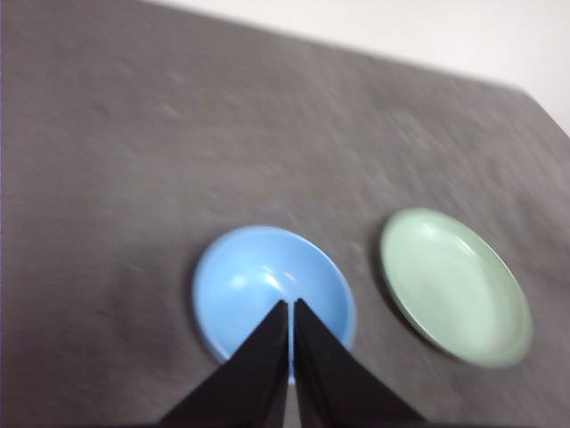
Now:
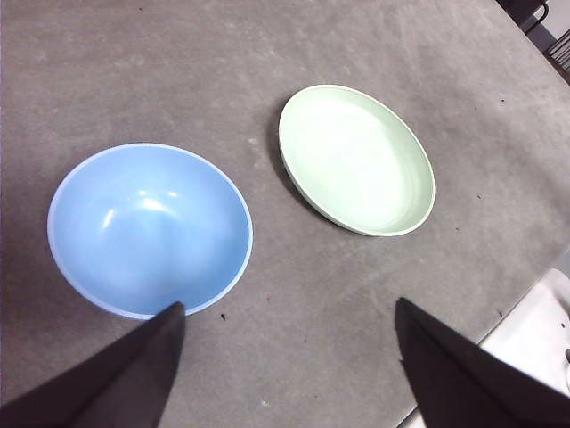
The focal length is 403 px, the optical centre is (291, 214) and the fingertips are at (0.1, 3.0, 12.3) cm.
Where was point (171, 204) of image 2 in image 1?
[285, 284]
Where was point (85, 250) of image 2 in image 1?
[219, 305]
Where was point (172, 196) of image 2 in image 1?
[288, 277]
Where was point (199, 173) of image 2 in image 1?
[316, 262]
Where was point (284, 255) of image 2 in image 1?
[371, 356]
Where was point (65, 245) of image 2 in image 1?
[208, 298]
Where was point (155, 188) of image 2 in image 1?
[277, 268]
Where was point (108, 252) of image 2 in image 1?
[231, 313]
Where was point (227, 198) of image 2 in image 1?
[334, 287]
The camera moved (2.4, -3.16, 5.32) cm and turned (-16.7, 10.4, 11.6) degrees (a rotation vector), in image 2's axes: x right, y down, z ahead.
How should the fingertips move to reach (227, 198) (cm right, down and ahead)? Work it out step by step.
In image 1: (334, 287)
Lens distortion: small
Corrected for the turn = (334, 287) rotated by (16.7, -10.4, -11.6) degrees = (262, 166)
Disparity in x = 262 - 227 = 35 px
Pixels from centre = 262 - 291 = -29 px
Depth = (focal length * move right - pixels from centre * move ahead) / disparity = (403 * 2.4 - (-29) * 5.32) / 35 = (967.2 - (-154.28)) / 35 = 1121.48 / 35 = 32.0 cm
Right of the camera = (x - centre x) * depth / focal length = (227 - 291) * 32.0 / 403 = -5.1 cm
Down from the camera = (y - centre y) * depth / focal length = (198 - 214) * 32.0 / 403 = -1.3 cm
Offset = (right, down, depth) - fingertips = (-5.1, -1.3, 32.0) - (0.1, 3.0, 12.3) = (-5.2, -4.3, 19.7) cm
If I closed now, would that point be between the fingertips? no
